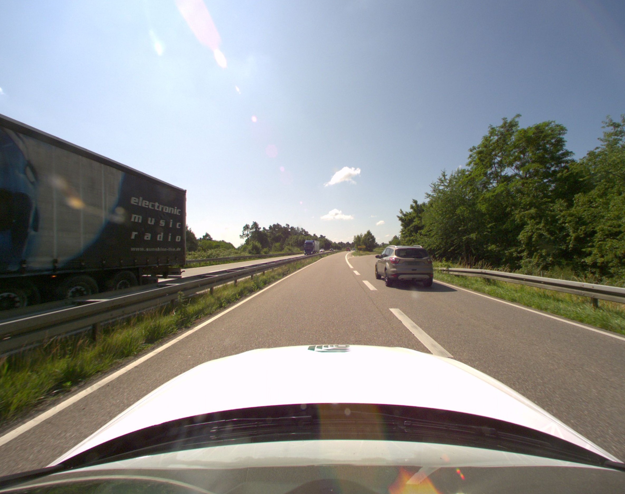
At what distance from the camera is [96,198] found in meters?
6.72

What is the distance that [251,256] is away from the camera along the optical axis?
39.6m

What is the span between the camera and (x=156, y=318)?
5292mm

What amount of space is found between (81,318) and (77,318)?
5cm

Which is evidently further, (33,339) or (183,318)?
(183,318)

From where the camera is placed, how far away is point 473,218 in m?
21.7

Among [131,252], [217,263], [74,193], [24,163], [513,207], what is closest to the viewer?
[24,163]

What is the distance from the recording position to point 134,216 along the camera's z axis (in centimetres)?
790

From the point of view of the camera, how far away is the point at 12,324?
3.59m

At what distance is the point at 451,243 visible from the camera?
84.4ft

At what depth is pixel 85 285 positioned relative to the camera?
652 centimetres

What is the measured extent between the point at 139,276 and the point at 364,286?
7849mm

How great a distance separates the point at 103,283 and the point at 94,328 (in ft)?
11.1

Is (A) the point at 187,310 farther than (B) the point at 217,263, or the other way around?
(B) the point at 217,263

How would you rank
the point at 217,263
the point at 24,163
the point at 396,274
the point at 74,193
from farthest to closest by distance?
the point at 217,263, the point at 396,274, the point at 74,193, the point at 24,163

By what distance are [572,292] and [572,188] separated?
17.4 metres

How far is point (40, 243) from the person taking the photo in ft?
18.0

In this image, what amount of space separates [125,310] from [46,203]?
3247mm

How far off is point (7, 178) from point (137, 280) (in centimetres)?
410

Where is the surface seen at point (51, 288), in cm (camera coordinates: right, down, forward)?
(-552, 87, 572)

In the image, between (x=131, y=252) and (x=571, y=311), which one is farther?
(x=131, y=252)

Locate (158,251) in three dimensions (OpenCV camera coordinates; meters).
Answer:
(-5.24, 0.14, 9.09)

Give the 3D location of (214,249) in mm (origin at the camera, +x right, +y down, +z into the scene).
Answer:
(-11977, 307, 32388)
